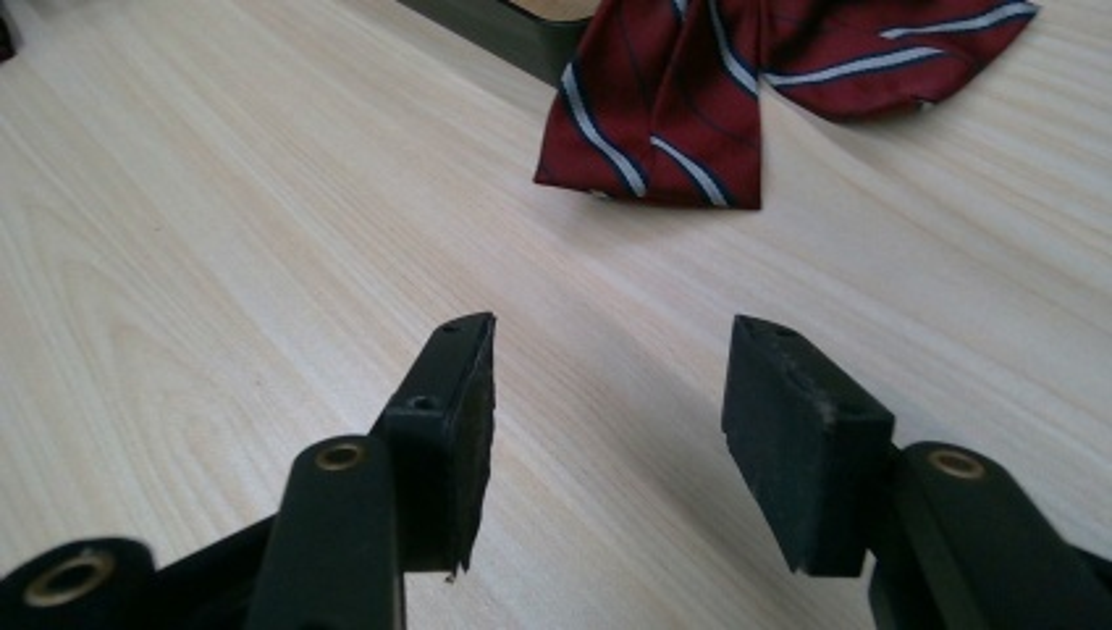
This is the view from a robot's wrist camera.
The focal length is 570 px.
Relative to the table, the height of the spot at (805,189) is 0.0 cm.
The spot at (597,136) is 1.7 cm above the table.
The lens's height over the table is 15.1 cm.
